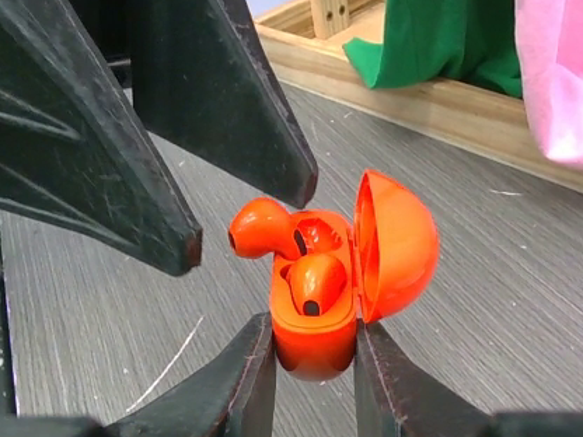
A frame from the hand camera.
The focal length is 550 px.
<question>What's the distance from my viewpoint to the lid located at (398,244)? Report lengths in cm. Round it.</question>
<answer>The depth is 12 cm.</answer>
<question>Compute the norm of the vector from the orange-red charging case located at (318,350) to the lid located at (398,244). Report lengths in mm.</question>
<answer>roughly 30 mm</answer>
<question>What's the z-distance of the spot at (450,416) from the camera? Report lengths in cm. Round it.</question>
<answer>Its depth is about 8 cm.</answer>
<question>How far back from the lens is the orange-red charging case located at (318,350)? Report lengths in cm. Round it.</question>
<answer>That's 12 cm.</answer>
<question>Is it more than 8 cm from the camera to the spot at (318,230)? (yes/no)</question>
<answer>Yes.</answer>
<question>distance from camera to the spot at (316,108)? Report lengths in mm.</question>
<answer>The spot at (316,108) sits about 564 mm away.</answer>
